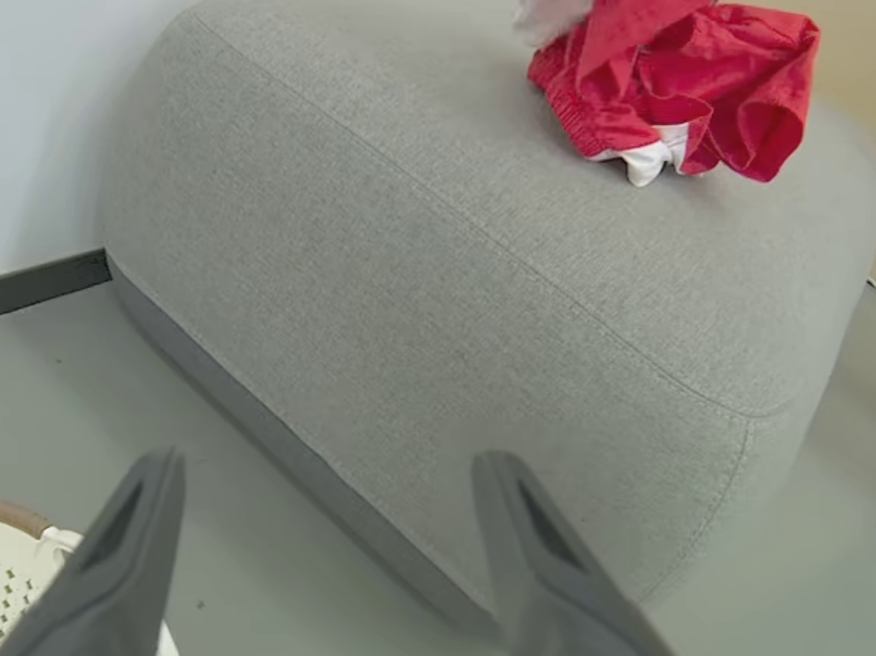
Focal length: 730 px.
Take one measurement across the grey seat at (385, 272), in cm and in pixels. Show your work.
Actual size ≈ 53.2 cm
Endpoints: (107, 173), (806, 422)
Size in pixels = √((806 − 107)² + (422 − 173)²) = 742 px
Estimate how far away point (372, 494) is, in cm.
54.4
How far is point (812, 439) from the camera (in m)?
1.03
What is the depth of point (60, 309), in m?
0.72
